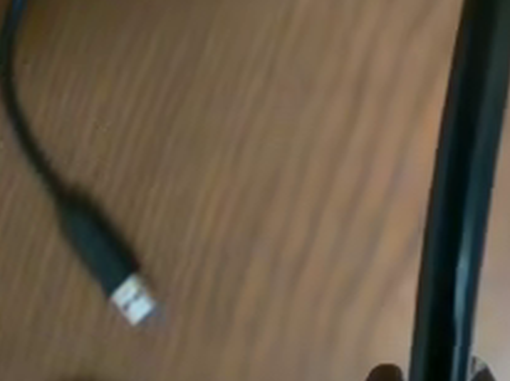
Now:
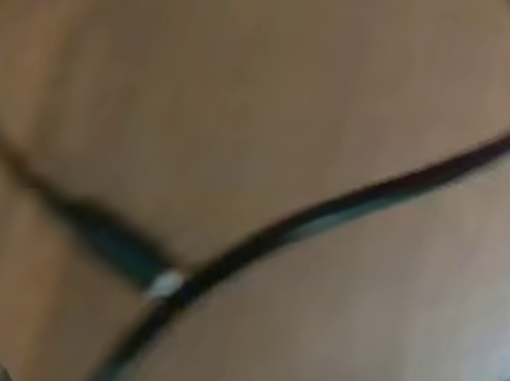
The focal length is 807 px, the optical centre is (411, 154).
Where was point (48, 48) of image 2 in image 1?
out of view
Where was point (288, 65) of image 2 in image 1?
[115, 73]
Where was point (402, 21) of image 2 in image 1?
[235, 32]
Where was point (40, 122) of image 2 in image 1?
out of view
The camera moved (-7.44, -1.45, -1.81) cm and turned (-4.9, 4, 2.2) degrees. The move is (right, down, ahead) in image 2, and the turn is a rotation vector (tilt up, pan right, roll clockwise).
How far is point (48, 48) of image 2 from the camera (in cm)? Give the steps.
In image 1: out of view, so can't triangulate
Estimated depth: about 26.0 cm
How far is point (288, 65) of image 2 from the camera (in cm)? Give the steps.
In image 1: (115, 73)
Lens distortion: small
Corrected for the turn = (115, 73) rotated by (4.9, -4, -2.2) degrees = (41, 12)
Parallax in x = 41 - 288 = -247 px
Pixels from centre = 41 - 411 = -370 px
Depth = (focal length * move right - pixels from centre * move ahead) / parallax = (807 * (-7.44) - (-370) * (-1.81)) / (-247) = (-6004.08 - 669.7) / (-247) = -6673.78 / (-247) = 27.0 cm
